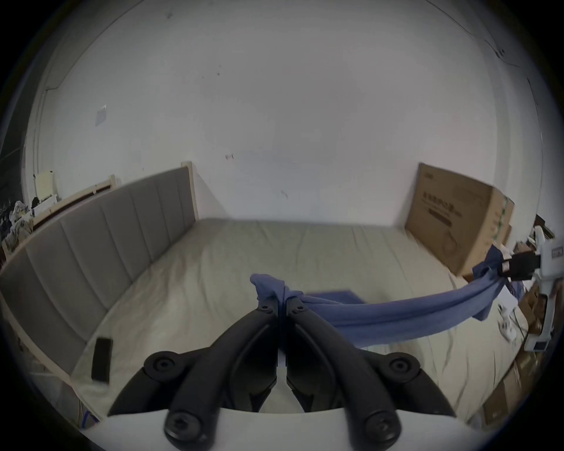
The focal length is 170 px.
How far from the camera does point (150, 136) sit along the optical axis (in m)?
0.806

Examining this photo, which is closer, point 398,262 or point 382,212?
point 398,262

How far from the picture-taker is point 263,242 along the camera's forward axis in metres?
0.791

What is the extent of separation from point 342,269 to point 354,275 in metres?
0.052

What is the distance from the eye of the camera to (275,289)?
110mm

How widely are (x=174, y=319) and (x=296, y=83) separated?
1.175 m

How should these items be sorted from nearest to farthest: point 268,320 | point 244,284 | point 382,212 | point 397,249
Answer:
point 268,320 → point 244,284 → point 397,249 → point 382,212

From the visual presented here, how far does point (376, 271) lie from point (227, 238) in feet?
2.313

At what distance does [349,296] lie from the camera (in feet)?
1.582

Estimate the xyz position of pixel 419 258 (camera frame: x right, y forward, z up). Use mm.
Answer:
(716, 668, -169)

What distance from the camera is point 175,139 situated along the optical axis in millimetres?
833

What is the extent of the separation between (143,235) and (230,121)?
2.440 ft

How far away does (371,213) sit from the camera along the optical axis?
102.4cm

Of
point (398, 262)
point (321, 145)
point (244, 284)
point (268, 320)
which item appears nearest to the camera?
point (268, 320)

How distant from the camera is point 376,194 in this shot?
38.20 inches

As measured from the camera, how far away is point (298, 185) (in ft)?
3.169

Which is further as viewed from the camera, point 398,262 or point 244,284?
point 398,262

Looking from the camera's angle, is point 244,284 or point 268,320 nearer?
point 268,320

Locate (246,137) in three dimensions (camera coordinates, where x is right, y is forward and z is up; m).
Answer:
(-0.207, 0.847, 0.505)

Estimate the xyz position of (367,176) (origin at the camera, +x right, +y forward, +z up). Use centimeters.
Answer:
(52.3, 92.1, 31.2)

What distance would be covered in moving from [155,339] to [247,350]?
46.8 centimetres

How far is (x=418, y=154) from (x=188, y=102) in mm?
1530

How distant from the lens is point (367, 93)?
0.688m
